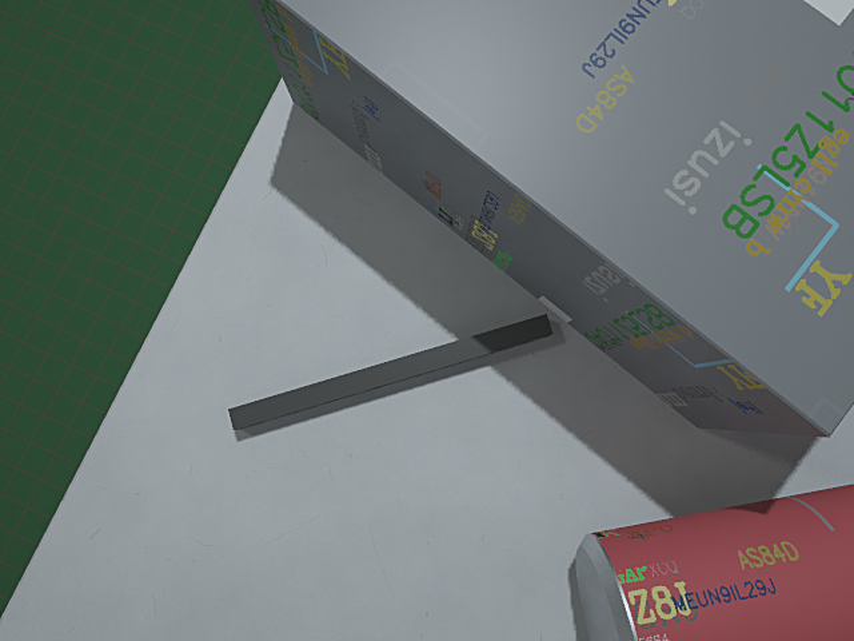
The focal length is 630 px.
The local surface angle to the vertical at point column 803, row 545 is 47 deg.
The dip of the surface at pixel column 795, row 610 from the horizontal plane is 11 deg.
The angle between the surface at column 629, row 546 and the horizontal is 66 deg.
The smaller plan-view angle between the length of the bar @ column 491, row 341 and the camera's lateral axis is 17 deg.
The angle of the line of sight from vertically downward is 8 deg.
